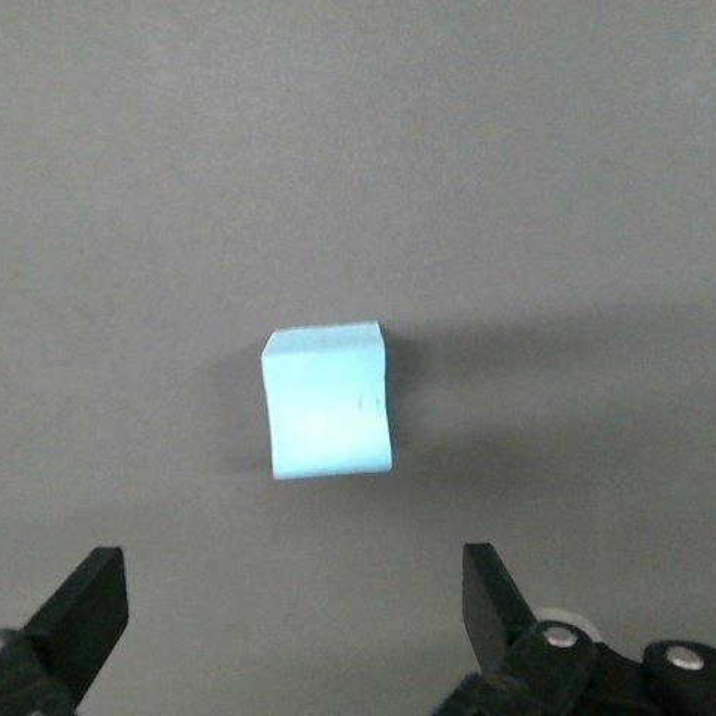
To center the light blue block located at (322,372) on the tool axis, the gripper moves 6 mm to the right and 50 mm up.
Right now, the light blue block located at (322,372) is 115 mm from the gripper tips.
